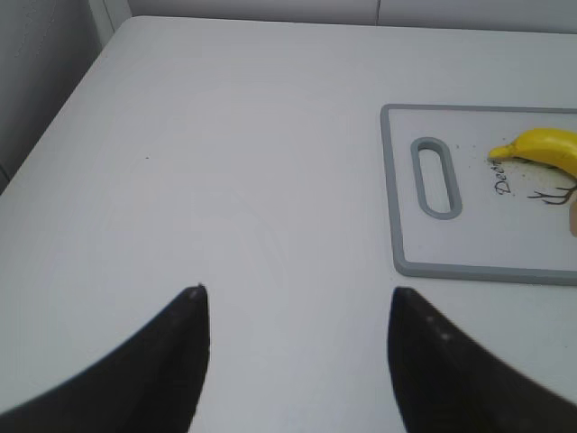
Tell me how far it is between pixel (498, 227) and pixel (425, 366).
Options: 34.6cm | 5.8cm | 19.1cm | 10.6cm
=> 34.6cm
Farther one, pixel (166, 151) or pixel (425, 366)?
Options: pixel (166, 151) | pixel (425, 366)
=> pixel (166, 151)
Which sits in front relative to the camera, pixel (498, 227) or pixel (177, 53)?
Options: pixel (498, 227) | pixel (177, 53)
=> pixel (498, 227)
Is the separation between pixel (490, 61) and the camera under 20cm?
Options: Yes | No
=> No
What is the Euclidean distance between pixel (425, 325) and pixel (177, 53)?
Options: 114.3cm | 59.0cm
=> 59.0cm
Give the range difference of pixel (552, 137) relative to pixel (425, 325).
Options: 68.8cm | 33.8cm
=> 33.8cm
For the log: distance between pixel (490, 61) and pixel (166, 151)?
Options: 42.3cm | 23.3cm
=> 42.3cm
